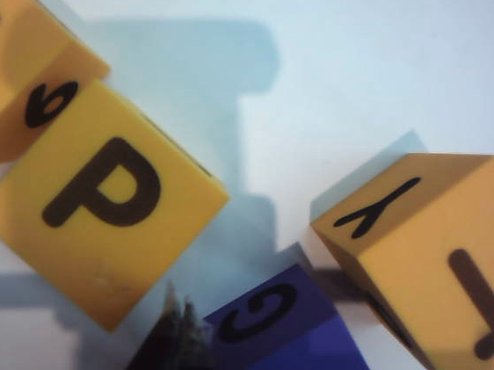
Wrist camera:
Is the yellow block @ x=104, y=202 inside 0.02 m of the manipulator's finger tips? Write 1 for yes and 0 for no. 0
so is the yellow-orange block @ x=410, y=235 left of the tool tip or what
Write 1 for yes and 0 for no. 0
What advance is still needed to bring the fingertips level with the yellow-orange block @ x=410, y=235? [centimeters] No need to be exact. 2 cm
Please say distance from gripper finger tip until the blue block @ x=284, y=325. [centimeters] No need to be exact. 4 cm
